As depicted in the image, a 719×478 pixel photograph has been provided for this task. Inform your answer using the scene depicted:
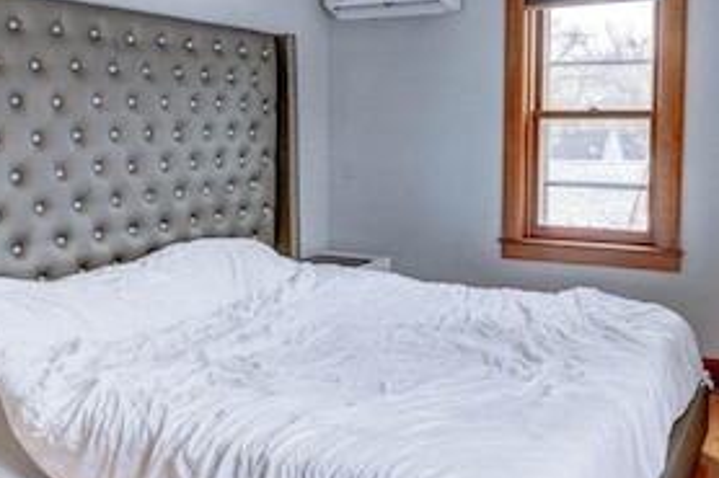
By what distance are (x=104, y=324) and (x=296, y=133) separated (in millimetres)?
1590

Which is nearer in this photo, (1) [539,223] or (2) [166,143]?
(2) [166,143]

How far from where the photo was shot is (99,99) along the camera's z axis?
2.88 meters

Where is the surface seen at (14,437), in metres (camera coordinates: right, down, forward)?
(-0.89, 0.51, 2.15)

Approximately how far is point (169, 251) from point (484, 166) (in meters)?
1.72

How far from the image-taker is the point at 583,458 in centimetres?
168

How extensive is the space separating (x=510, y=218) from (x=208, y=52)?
5.50ft

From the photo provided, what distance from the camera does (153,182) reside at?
10.3 feet

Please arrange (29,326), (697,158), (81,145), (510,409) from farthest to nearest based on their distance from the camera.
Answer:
(697,158) → (81,145) → (29,326) → (510,409)

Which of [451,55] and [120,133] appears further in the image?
[451,55]

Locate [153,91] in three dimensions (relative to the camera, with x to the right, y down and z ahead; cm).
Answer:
(-79, -58, 310)

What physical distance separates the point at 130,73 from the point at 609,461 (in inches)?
85.8

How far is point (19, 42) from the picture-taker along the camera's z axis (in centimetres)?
259

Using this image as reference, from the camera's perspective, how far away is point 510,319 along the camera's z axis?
9.00 feet

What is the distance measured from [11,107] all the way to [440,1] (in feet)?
6.82

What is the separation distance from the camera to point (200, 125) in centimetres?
333

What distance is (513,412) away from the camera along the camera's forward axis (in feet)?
6.24

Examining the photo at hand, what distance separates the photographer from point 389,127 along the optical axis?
424 centimetres

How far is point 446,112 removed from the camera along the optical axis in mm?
4069

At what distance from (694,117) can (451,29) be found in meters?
1.27

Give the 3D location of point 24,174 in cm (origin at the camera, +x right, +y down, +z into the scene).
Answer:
(-110, -22, 266)

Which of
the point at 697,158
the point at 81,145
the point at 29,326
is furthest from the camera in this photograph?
the point at 697,158

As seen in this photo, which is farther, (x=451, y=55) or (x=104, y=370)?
(x=451, y=55)
